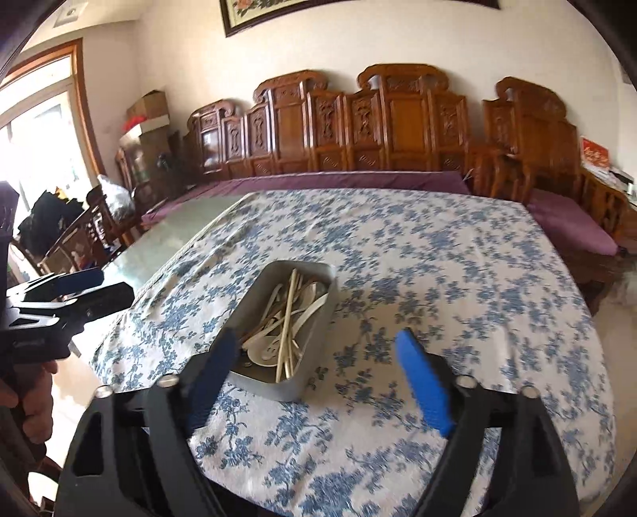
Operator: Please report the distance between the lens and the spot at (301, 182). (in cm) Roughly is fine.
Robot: 128 cm.
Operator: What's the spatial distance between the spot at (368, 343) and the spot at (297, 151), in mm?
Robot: 1387 mm.
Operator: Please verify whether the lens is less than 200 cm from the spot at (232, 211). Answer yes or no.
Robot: Yes.
